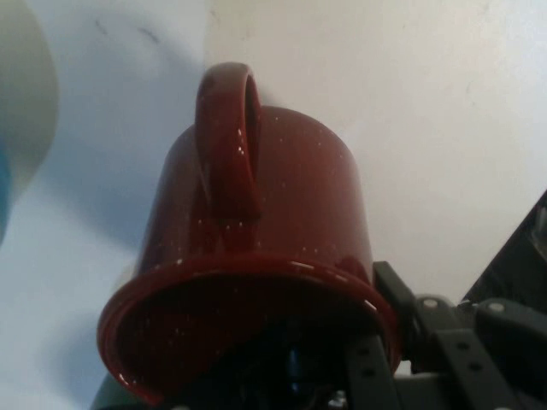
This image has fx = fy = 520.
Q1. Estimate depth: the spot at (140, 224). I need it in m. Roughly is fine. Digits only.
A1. 0.31

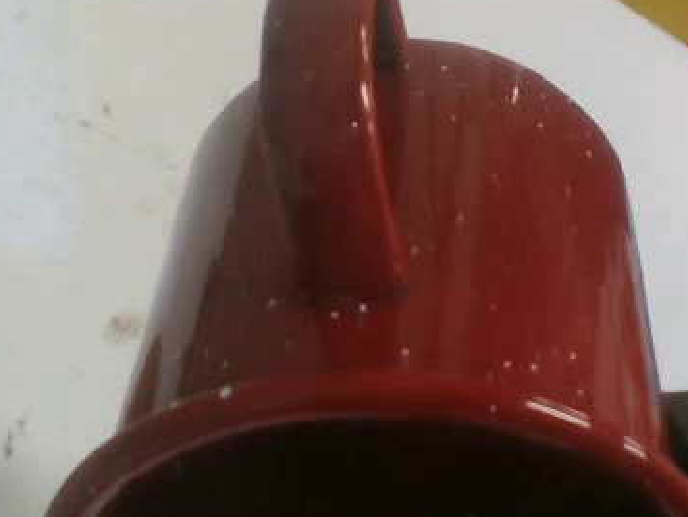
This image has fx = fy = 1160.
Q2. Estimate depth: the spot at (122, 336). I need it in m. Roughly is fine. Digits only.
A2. 0.40

